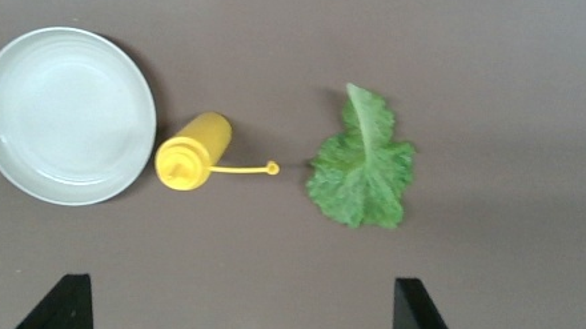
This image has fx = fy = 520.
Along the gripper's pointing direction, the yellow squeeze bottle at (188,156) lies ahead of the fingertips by 27.0 cm.
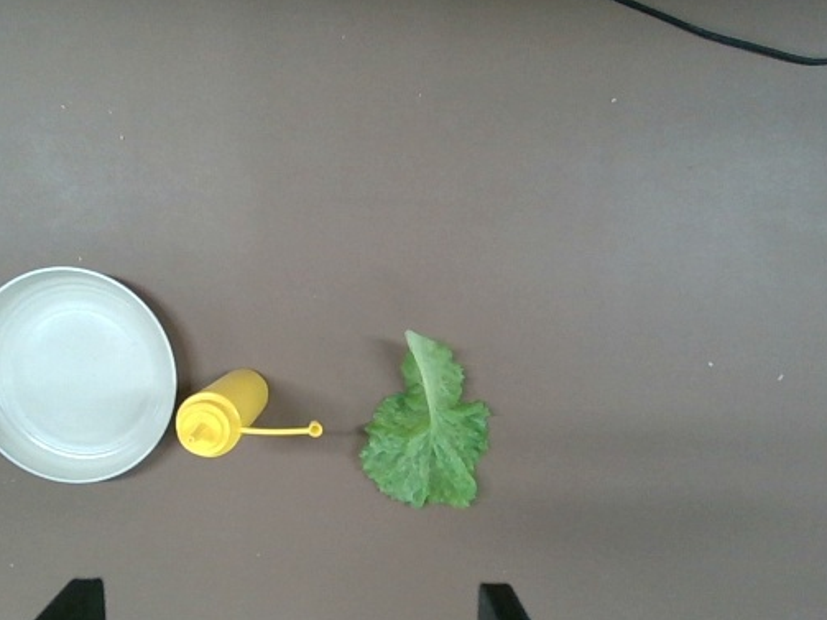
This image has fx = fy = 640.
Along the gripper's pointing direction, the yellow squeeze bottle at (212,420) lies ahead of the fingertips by 28.3 cm.
